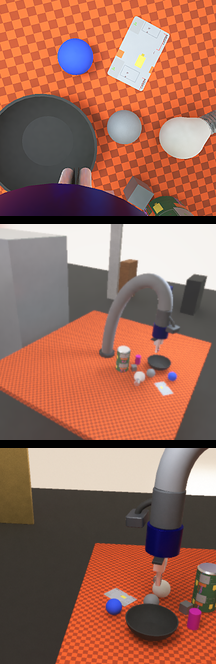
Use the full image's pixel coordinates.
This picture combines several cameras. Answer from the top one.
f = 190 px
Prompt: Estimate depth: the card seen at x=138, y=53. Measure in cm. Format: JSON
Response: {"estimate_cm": 25.4}

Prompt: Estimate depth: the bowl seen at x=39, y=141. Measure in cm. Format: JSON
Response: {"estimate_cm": 24.0}

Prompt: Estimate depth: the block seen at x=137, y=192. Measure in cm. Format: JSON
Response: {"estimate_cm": 24.2}

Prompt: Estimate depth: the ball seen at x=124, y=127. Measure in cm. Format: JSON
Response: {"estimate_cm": 21.6}

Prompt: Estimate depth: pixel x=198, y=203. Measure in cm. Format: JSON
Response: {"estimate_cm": 28.3}

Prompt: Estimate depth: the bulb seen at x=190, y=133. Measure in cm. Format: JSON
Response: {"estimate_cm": 21.9}

